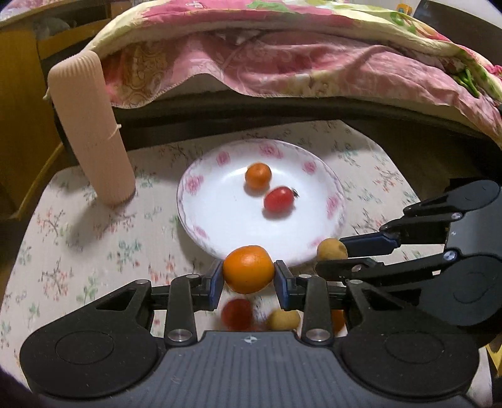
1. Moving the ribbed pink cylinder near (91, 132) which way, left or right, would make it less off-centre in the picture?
right
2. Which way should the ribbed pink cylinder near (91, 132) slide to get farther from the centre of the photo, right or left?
left
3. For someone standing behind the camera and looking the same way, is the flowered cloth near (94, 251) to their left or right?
left
